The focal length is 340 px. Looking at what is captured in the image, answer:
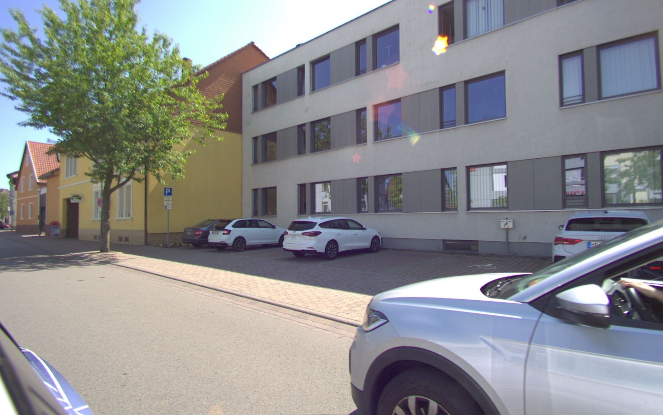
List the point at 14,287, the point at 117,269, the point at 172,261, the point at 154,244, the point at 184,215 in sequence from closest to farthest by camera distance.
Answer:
the point at 14,287 → the point at 117,269 → the point at 172,261 → the point at 154,244 → the point at 184,215

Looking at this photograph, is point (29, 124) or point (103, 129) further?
point (103, 129)

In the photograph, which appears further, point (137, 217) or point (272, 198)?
point (272, 198)

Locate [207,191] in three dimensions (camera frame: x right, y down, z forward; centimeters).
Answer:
(-727, -89, 2111)

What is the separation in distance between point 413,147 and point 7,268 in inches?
589

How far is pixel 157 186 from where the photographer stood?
18895 mm

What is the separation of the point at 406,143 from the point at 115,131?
12.8 m

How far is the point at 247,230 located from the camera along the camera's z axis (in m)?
15.5

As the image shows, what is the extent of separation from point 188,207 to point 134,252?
4935 mm

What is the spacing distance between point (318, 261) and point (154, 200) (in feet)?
38.3

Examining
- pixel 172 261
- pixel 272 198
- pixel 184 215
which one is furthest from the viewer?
pixel 272 198

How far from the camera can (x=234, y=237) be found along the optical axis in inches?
589

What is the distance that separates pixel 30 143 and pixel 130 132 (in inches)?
1390

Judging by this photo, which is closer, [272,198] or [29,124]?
[29,124]

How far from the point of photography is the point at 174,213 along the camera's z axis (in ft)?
64.1

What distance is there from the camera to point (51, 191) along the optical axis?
31.5 metres

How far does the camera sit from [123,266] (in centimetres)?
1113

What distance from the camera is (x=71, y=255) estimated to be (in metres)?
15.7

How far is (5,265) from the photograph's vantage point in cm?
1210

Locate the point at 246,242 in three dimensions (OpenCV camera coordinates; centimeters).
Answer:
(-359, 156, 1538)

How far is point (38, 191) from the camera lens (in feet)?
119

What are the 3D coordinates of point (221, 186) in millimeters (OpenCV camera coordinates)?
(-6642, -1241, 21794)

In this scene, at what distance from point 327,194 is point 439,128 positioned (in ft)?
22.4
